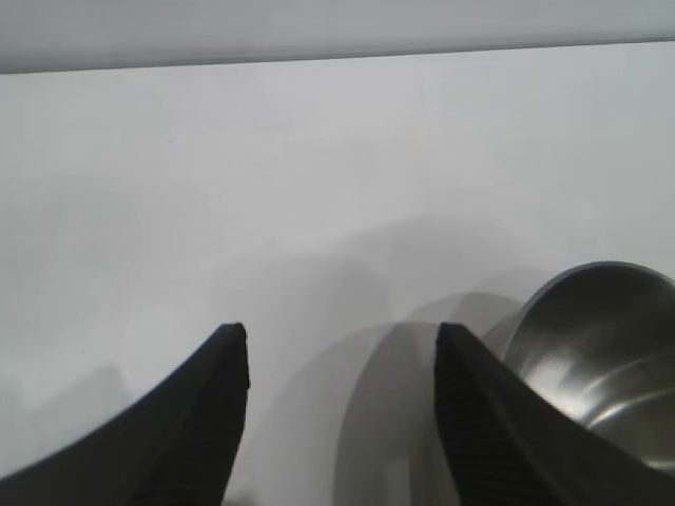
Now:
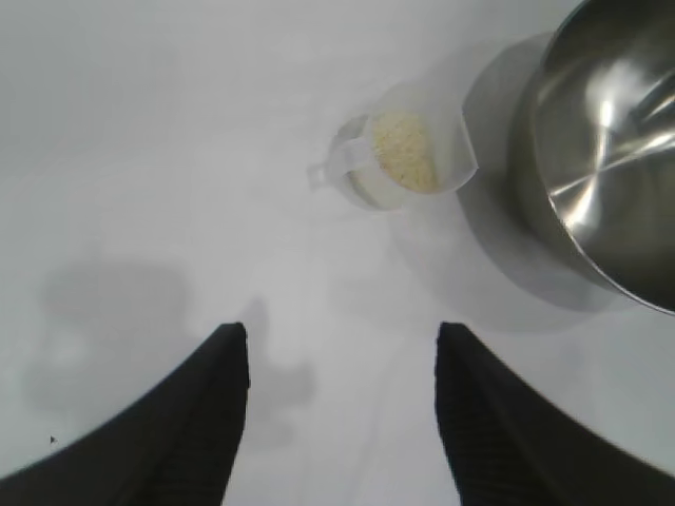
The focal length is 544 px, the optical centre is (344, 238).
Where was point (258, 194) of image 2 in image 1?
out of view
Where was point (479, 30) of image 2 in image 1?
[332, 317]
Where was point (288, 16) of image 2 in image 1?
[2, 351]
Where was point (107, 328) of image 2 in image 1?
out of view
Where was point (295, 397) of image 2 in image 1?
out of view
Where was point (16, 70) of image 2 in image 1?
out of view
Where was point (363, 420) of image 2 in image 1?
out of view
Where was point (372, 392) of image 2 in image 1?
out of view
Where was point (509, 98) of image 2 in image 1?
[387, 416]
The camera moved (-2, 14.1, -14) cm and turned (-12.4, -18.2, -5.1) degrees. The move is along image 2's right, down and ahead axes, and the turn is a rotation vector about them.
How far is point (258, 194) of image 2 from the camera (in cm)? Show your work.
Match in image 1: out of view, so can't triangulate
Estimated depth ~ 36.2 cm
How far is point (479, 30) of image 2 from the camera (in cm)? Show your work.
Match in image 1: (332, 317)
Lens distortion: small
With the camera's turn undone = (332, 317) rotated by (12.4, 18.2, 5.1) degrees = (508, 205)
Parallax in y = 205 - 30 = 175 px
Pixels from centre = 205 - 238 = -33 px
Depth = (focal length * move down - pixels from centre * move ahead) / parallax = (544 * 14.1 - (-33) * (-14)) / 175 = (7670.4 - 462) / 175 = 7208.4 / 175 = 41.2 cm
